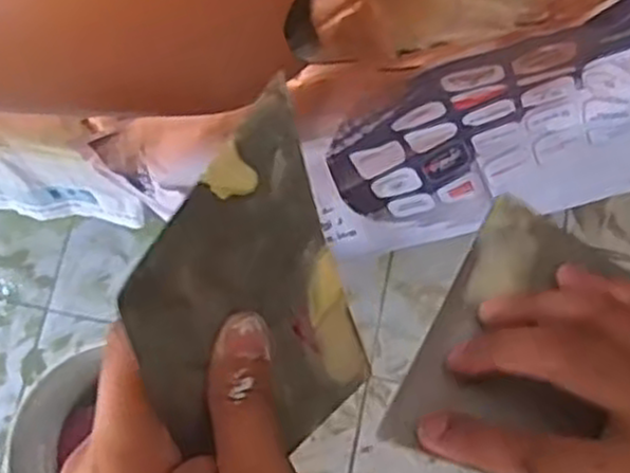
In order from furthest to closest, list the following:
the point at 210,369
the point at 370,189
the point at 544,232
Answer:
the point at 370,189 → the point at 544,232 → the point at 210,369

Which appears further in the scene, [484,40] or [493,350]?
[484,40]

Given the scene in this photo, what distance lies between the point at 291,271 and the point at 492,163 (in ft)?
2.710

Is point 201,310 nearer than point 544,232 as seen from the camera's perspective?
Yes

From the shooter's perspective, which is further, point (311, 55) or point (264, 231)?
point (311, 55)

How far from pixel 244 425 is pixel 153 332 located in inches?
1.80

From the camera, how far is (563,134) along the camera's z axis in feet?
3.444

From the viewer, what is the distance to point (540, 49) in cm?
75.5

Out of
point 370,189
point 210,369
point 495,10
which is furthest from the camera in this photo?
point 370,189

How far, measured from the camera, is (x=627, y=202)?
1.516 metres

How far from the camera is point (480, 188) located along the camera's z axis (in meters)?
1.100

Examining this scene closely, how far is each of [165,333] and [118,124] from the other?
0.656 m

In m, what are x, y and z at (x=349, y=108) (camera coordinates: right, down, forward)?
(0.035, -0.132, 0.815)

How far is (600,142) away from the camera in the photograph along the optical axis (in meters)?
1.055

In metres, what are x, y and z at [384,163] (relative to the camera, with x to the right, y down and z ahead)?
(0.087, -0.092, 0.998)

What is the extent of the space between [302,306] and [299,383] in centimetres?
3.1

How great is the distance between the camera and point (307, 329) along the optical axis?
308 millimetres

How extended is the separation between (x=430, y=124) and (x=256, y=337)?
0.703 metres

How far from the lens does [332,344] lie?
0.322m

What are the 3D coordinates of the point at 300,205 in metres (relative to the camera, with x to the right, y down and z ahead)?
(-0.005, -0.011, 0.289)

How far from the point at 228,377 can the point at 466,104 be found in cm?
68.1

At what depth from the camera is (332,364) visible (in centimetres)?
32.3

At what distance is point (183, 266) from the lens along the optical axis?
0.239m
